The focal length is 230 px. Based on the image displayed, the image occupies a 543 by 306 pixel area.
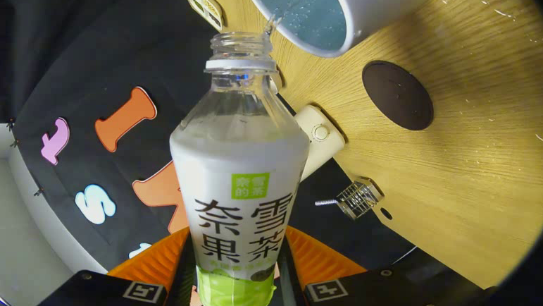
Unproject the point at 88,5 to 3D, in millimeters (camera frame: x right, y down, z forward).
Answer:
(-913, -858, 649)

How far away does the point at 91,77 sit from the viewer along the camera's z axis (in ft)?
2.338

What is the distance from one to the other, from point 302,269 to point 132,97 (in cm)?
87.0

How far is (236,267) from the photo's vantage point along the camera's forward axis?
0.347 feet

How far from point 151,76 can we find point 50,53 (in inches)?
31.16

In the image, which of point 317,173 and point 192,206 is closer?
point 192,206

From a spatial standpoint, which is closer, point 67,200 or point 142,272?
point 142,272

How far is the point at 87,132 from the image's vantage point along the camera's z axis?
2.420 feet

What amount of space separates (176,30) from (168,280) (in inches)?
35.53

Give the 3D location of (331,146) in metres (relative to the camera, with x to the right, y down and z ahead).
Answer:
(0.113, -0.013, 0.423)

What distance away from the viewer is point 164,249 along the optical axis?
10.5 centimetres

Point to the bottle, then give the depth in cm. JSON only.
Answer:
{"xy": [239, 178], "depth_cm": 7.9}

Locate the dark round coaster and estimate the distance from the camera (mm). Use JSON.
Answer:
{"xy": [398, 96], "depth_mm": 209}

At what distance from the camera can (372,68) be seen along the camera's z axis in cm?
21.5

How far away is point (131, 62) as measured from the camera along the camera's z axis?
0.707m

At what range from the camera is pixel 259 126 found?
0.082 m

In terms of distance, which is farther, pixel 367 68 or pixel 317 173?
pixel 317 173

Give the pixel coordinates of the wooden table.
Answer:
[485, 149]

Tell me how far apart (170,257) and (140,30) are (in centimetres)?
97.6

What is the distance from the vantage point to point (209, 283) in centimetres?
11.6
